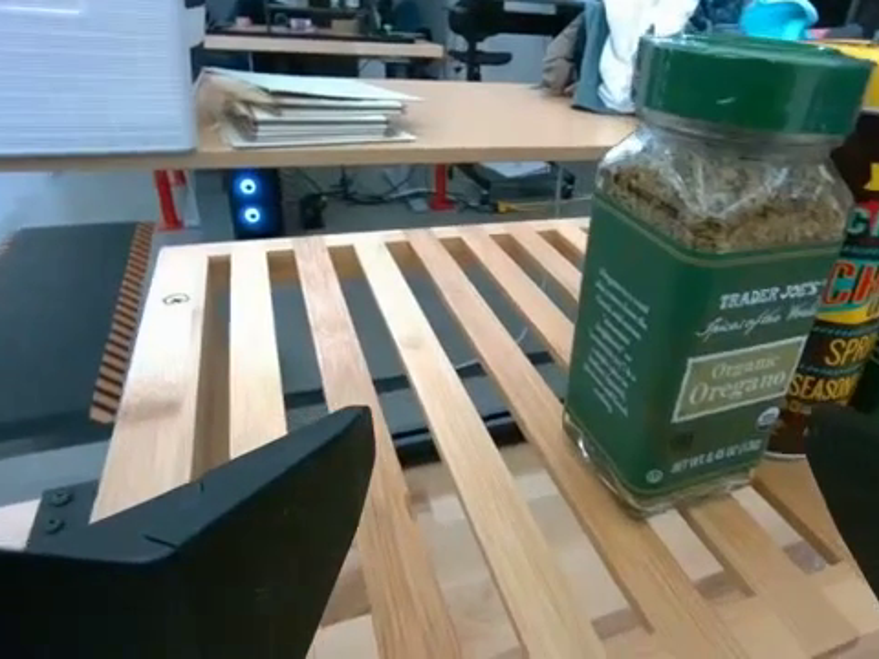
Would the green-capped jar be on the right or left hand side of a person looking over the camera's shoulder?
right
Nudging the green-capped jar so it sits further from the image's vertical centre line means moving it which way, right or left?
right
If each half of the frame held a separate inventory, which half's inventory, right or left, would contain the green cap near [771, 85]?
right
